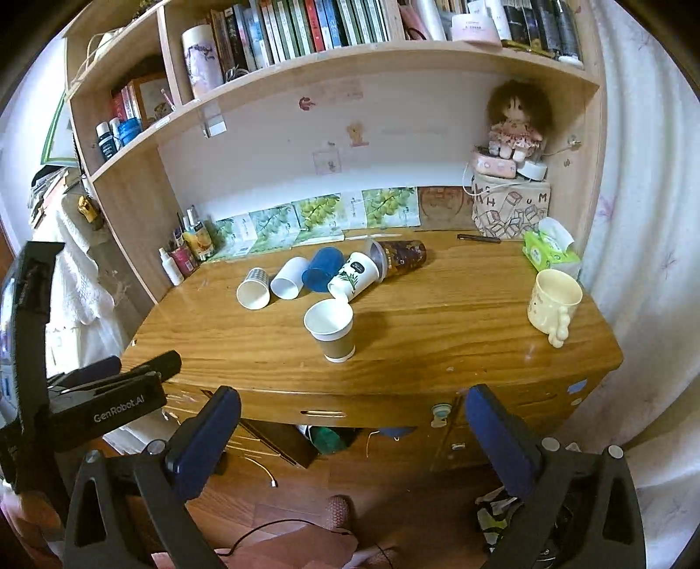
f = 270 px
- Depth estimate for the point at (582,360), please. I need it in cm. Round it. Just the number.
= 33
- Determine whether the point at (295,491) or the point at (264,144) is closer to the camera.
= point at (264,144)
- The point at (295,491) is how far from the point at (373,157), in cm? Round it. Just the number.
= 119
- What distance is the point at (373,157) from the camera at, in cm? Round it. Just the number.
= 65
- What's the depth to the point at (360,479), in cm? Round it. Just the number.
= 89
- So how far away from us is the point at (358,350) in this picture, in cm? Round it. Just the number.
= 44
